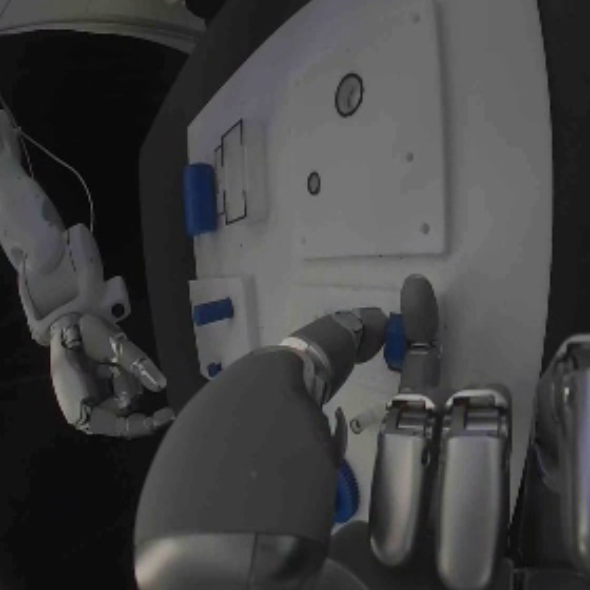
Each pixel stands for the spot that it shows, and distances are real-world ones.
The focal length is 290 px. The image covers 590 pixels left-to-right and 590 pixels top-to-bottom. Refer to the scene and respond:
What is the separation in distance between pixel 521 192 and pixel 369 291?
0.091 meters

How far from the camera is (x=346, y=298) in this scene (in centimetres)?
17.3

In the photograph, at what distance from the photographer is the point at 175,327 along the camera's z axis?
1.621ft

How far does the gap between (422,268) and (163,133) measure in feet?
1.642

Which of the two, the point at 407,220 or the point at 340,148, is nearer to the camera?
the point at 407,220

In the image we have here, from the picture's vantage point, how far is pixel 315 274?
8.04 inches

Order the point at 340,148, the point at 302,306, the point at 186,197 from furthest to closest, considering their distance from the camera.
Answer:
the point at 186,197 → the point at 302,306 → the point at 340,148

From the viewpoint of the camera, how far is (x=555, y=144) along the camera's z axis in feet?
0.290

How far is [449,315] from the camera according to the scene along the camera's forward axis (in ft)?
0.433

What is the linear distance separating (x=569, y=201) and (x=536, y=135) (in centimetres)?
2.8

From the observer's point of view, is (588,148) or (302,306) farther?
(302,306)

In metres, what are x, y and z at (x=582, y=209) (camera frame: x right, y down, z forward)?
(0.121, -0.038, 0.082)

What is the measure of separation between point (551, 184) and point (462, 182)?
43 millimetres

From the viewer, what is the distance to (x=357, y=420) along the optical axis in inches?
6.63

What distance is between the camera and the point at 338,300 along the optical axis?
0.586 feet

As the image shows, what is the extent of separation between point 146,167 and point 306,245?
0.535 meters

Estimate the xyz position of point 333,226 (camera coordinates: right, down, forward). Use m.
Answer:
(0.023, -0.034, 0.176)

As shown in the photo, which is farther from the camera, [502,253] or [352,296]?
[352,296]

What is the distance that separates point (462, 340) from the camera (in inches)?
5.01

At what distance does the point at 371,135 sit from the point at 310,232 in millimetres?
65

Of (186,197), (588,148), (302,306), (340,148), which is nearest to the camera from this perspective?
(588,148)

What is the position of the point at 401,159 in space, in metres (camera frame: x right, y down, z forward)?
(0.052, -0.058, 0.137)

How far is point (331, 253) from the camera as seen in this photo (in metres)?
0.180
